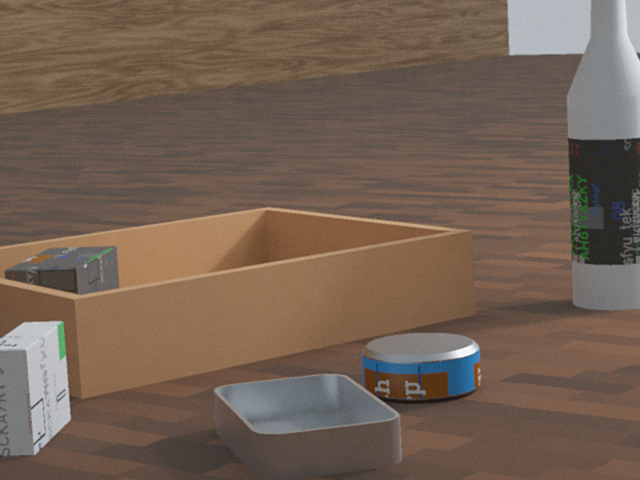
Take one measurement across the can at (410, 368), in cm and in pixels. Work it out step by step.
Real size: about 8.3 cm
Endpoints: (362, 368), (479, 368)
Size in pixels = 479 - 362 = 117 px
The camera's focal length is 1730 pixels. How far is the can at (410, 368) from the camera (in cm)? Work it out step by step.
Depth = focal length * real size / size in pixels = 1730 * 8.3 / 117 = 122.7 cm
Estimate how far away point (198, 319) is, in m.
1.341
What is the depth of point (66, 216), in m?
2.363
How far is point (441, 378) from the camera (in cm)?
120.8
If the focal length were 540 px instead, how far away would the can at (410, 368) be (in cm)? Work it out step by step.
Depth = focal length * real size / size in pixels = 540 * 8.3 / 117 = 38.3 cm
